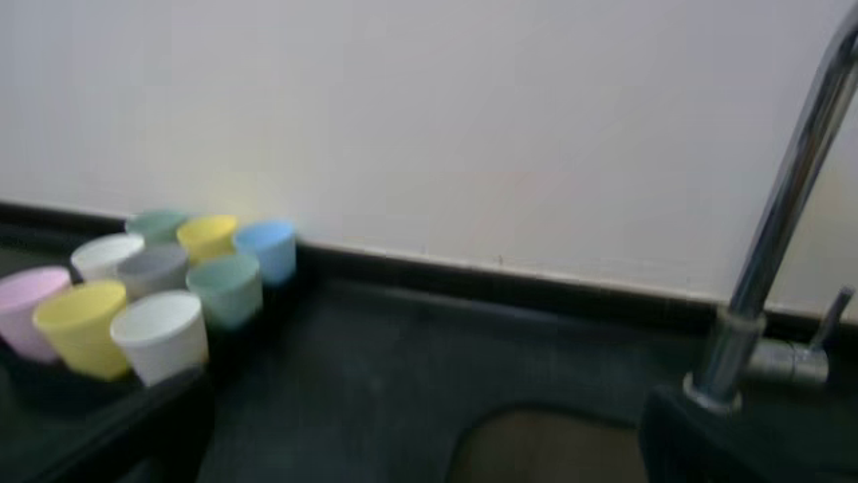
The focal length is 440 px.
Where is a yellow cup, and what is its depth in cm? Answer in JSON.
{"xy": [73, 317], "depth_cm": 45.1}
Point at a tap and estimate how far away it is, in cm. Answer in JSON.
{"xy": [711, 383], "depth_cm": 40.5}
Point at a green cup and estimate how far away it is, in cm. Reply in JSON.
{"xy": [228, 309], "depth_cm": 46.8}
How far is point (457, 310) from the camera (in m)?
0.55
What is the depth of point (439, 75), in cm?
45.3
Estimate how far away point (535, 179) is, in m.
0.47
